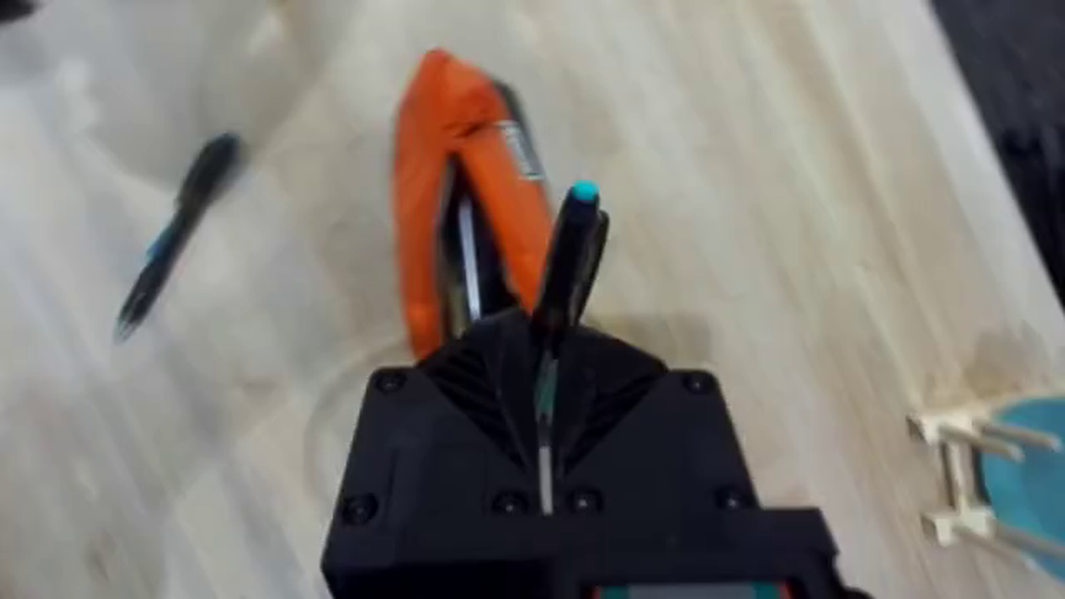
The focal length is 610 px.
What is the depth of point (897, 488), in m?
0.418
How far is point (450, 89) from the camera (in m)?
0.303
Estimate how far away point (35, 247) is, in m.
0.369
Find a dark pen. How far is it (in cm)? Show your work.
Location: (220, 155)
Endpoints: (114, 331), (232, 134)
Apparent size = sqrt((232 - 114)^2 + (331 - 134)^2) = 230 px
Actual size ≈ 14.1 cm
Depth = focal length * actual size / apparent size = 610 * 14.1 / 230 = 37.4 cm
